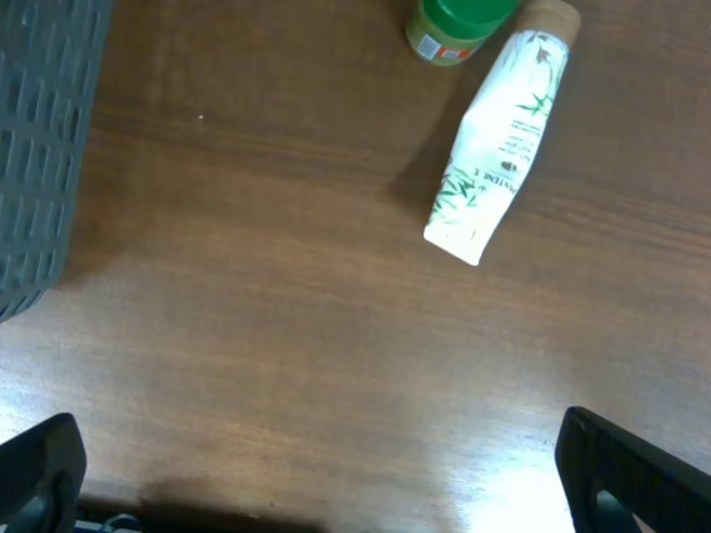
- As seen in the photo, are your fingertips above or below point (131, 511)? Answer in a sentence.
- In the photo, the fingertips are above point (131, 511).
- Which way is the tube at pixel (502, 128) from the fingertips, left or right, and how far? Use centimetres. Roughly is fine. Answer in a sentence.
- To line the gripper up with the tube at pixel (502, 128), it needs to move 14 centimetres to the right.
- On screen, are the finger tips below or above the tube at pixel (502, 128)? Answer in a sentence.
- In the picture, the finger tips are below the tube at pixel (502, 128).
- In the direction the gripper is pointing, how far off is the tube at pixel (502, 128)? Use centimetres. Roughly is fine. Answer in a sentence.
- Ignoring sideways offset, the tube at pixel (502, 128) is ahead of the fingertips along the tool axis by 33 centimetres.
